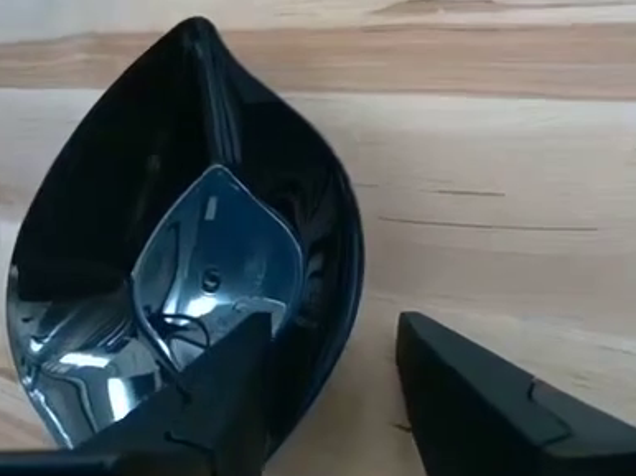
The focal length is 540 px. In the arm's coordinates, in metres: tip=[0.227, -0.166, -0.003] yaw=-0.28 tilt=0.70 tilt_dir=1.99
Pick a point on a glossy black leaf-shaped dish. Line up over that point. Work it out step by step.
Glossy black leaf-shaped dish: pixel (191, 229)
Spot straight below the gripper: (343, 330)
Error right in the picture ≈ -0.040 m
Error up in the picture ≈ 0.024 m
Picture right, in the arm's axes = (cos(yaw), sin(yaw)) = (cos(-0.28), sin(-0.28)) = (0.961, -0.276)
Picture up, in the arm's axes = (-sin(yaw), cos(yaw)) = (0.276, 0.961)
Move = error right × picture right + error up × picture up = -0.040 × (0.961, -0.276) + 0.024 × (0.276, 0.961) = (-0.032, 0.034) m
New position = tip + move = (0.227, -0.166) + (-0.032, 0.034) = (0.195, -0.132) m
Distance to move = √((-0.032)² + 0.034²) = 0.047 m
Lined up to begin with (within 0.02 m)? 0.047 ≥ 0.02, so no
